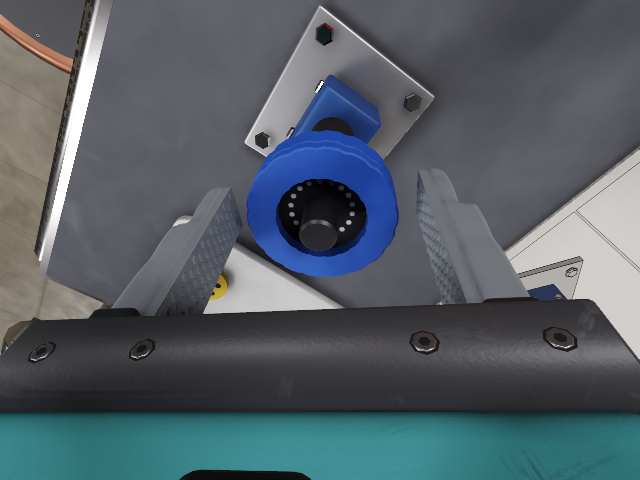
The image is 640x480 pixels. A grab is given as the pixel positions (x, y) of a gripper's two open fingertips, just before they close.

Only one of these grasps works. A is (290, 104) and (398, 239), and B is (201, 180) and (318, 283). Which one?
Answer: A

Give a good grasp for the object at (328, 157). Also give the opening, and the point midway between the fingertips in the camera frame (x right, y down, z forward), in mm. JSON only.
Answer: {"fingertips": [[230, 184], [418, 209]], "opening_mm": 82, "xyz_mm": [2, -19, 152]}

